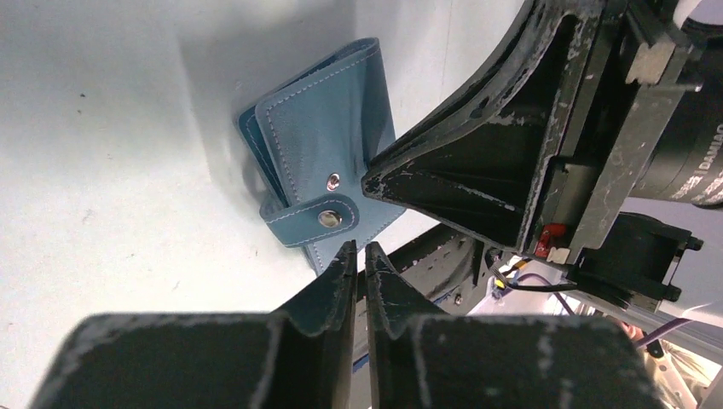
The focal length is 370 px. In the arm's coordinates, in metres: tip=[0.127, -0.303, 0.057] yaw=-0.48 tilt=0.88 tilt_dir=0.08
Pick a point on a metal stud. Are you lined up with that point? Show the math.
Metal stud: at (333, 181)
Spot straight below the gripper: (325, 233)
Gap right in the image ≈ 0.015 m
Gap up in the image ≈ 0.019 m
Image right, in the arm's axes = (cos(yaw), sin(yaw)) = (cos(-0.48), sin(-0.48)) = (0.887, -0.462)
Image up, in the arm's axes = (-sin(yaw), cos(yaw)) = (0.462, 0.887)
Move = gap right × image right + gap up × image up = 0.015 × (0.887, -0.462) + 0.019 × (0.462, 0.887) = (0.022, 0.010) m
Target = tip + move = (0.127, -0.303) + (0.022, 0.010) = (0.149, -0.293) m
Distance to move = √(0.022² + 0.010²) = 0.024 m
Lined up (within 0.02 m)? 0.024 ≥ 0.02, so no
